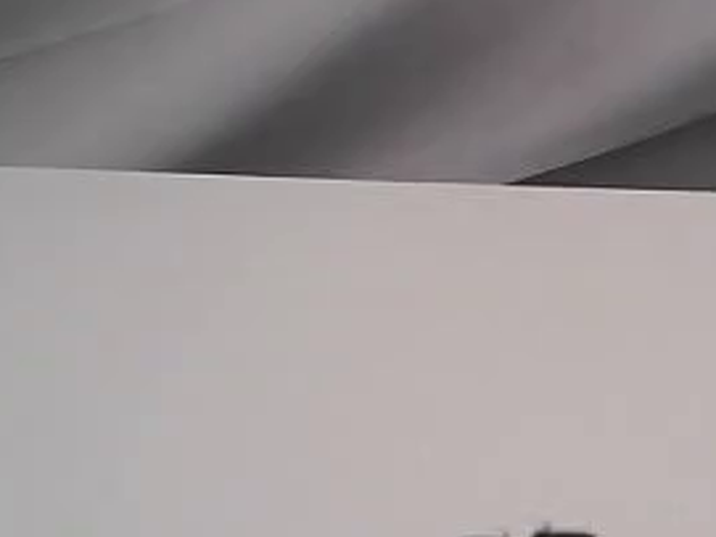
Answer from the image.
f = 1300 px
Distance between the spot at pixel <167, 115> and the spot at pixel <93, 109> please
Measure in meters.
~0.052 meters
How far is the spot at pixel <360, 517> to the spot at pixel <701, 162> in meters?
~0.553 meters
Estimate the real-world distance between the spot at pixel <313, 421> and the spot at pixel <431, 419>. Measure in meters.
~0.044 meters
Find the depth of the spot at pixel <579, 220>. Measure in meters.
~0.620 meters
